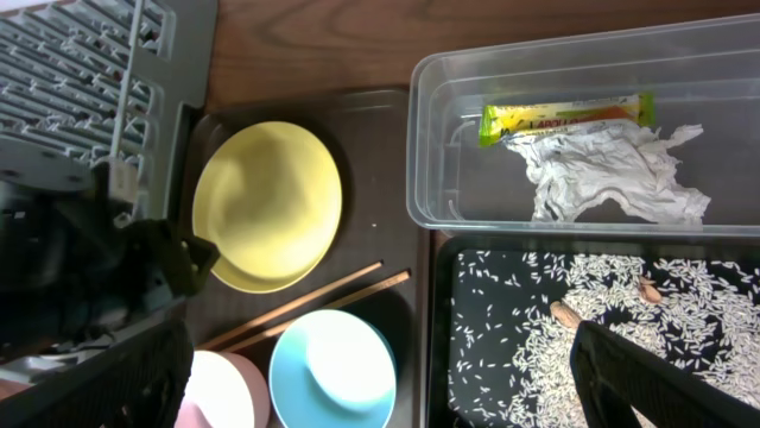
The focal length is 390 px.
hand lateral shift for the yellow plate @ [267, 201] = 124 millimetres left
fingers to the light blue bowl @ [306, 409] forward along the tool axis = 177 millimetres
the yellow plate @ [267, 201] approach depth from the fingertips = 324 millimetres
